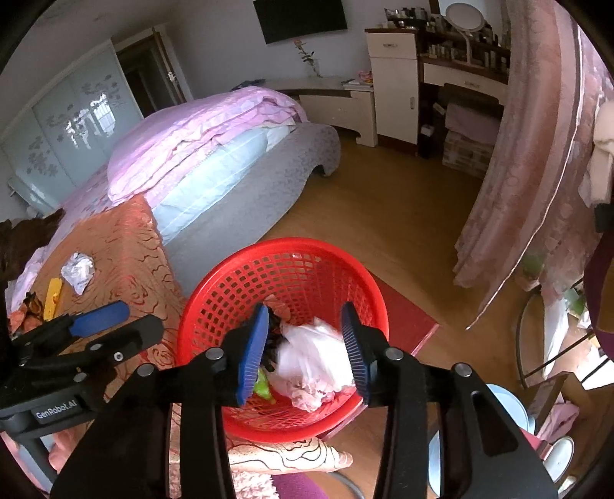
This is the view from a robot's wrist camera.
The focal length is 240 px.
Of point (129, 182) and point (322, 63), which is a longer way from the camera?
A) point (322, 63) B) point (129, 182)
A
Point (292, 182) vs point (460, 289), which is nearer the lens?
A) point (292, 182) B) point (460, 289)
B
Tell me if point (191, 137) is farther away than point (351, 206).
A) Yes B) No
B
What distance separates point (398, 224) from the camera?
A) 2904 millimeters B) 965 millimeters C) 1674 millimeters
B
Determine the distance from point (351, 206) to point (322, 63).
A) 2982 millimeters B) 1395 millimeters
B
